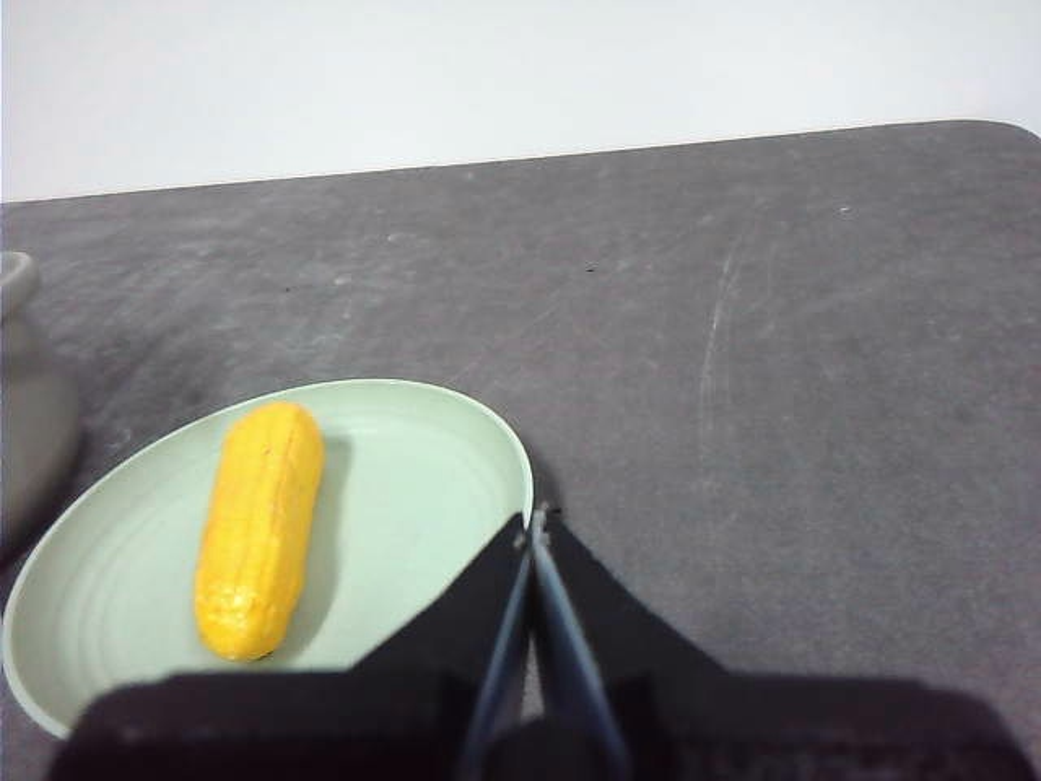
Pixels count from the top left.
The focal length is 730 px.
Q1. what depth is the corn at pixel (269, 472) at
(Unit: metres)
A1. Approximately 0.297 m

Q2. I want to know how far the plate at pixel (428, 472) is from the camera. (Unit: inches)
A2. Approximately 13.3 in

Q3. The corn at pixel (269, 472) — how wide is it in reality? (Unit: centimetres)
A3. Approximately 3.8 cm

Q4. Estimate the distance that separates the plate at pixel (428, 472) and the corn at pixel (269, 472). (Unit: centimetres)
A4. Approximately 7.1 cm

